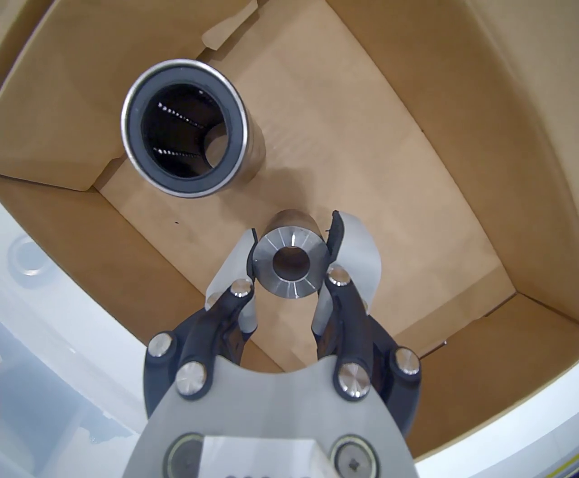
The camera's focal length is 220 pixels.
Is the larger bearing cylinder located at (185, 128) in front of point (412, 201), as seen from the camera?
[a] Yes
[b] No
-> [a] Yes
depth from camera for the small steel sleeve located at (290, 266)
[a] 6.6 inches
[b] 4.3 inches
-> [b] 4.3 inches
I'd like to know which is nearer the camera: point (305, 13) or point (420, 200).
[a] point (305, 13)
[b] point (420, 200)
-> [a] point (305, 13)
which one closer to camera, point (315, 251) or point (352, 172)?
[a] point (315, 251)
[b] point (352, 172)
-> [a] point (315, 251)
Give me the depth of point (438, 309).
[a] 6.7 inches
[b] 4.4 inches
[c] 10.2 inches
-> [a] 6.7 inches
